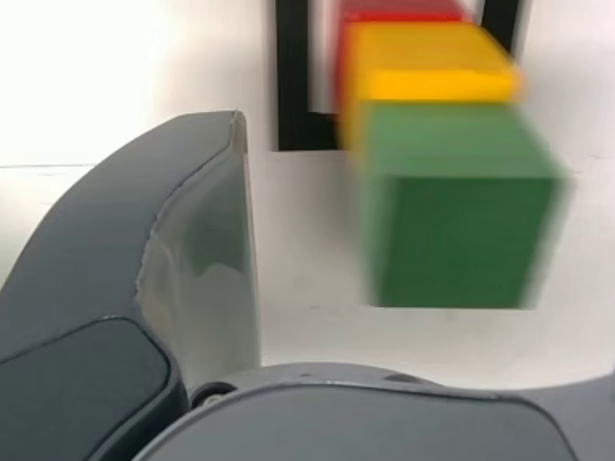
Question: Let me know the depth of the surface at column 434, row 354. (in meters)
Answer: The surface at column 434, row 354 sits about 0.356 m away.

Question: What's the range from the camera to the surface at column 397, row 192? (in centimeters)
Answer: I'd say 14.9 cm.

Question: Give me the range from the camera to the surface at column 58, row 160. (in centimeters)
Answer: Roughly 26.8 cm from the viewpoint.

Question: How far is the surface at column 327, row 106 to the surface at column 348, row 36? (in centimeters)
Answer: That's roughly 5.7 cm.

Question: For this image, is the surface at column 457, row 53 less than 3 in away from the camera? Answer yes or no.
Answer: No

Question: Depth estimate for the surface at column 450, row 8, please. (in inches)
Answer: Roughly 8.0 in.

